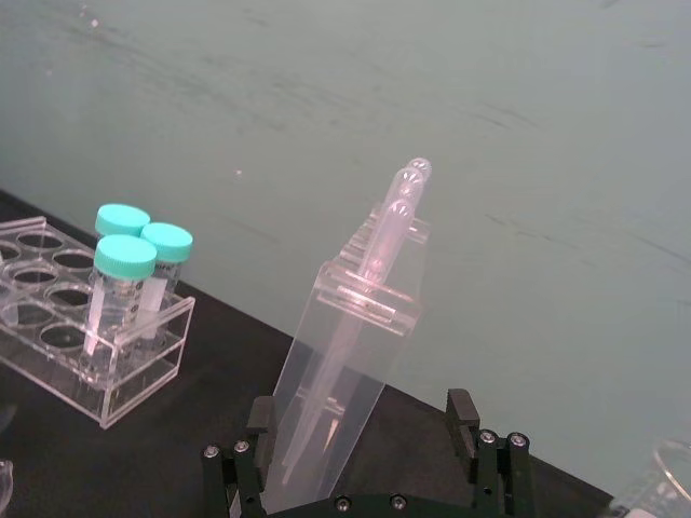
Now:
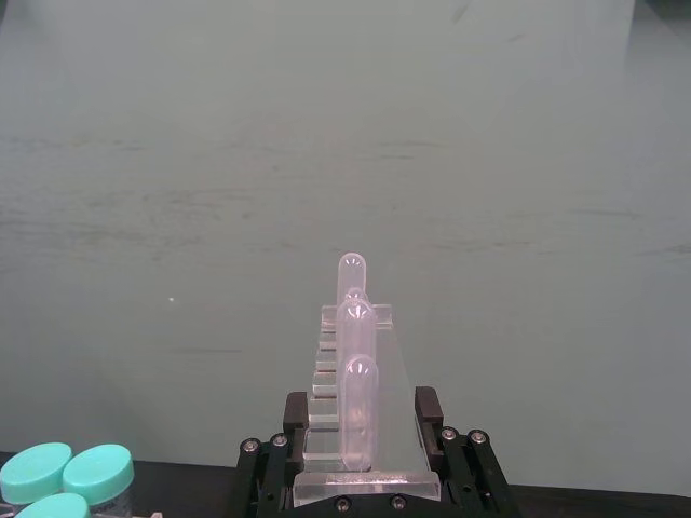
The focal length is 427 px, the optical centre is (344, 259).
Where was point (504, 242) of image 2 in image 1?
[553, 238]
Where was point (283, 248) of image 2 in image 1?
[353, 164]
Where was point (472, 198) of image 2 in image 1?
[542, 185]
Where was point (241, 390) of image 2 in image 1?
[265, 275]
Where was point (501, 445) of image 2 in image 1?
hidden
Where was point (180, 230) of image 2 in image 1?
[270, 113]
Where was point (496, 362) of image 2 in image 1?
[496, 343]
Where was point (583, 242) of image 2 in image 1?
[627, 267]
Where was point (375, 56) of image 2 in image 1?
[512, 16]
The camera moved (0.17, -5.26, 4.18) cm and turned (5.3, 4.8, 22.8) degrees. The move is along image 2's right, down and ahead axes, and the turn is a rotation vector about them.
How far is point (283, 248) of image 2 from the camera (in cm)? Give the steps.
Same point in image 1: (353, 164)
Lens distortion: small
Without the rotation = (353, 164) rotated by (-5.3, -4.8, -22.8) degrees = (289, 214)
Shift in y = 214 - 248 = -34 px
Pixels from centre = 214 - 259 = -45 px
Depth = (focal length * move down - pixels from centre * move ahead) / shift = (427 * (-5.26) - (-45) * 4.18) / (-34) = (-2246.02 - (-188.1)) / (-34) = -2057.92 / (-34) = 60.5 cm
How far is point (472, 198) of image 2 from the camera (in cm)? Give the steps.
Same point in image 1: (542, 185)
Lens distortion: small
Without the rotation = (542, 185) rotated by (-5.3, -4.8, -22.8) degrees = (464, 165)
Shift in y = 165 - 198 = -33 px
Pixels from centre = 165 - 259 = -94 px
Depth = (focal length * move down - pixels from centre * move ahead) / shift = (427 * (-5.26) - (-94) * 4.18) / (-33) = (-2246.02 - (-392.92)) / (-33) = -1853.1 / (-33) = 56.2 cm
